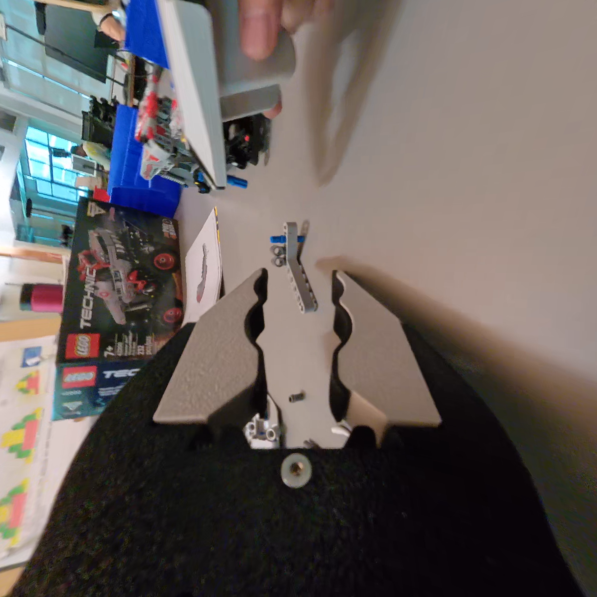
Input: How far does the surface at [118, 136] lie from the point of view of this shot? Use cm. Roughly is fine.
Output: 53
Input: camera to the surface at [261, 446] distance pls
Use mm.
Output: 181
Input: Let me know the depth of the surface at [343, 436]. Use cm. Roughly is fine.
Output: 14
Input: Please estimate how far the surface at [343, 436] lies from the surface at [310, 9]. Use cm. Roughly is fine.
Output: 23
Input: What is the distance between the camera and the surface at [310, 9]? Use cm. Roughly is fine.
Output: 13
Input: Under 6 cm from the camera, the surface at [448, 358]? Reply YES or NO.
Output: NO
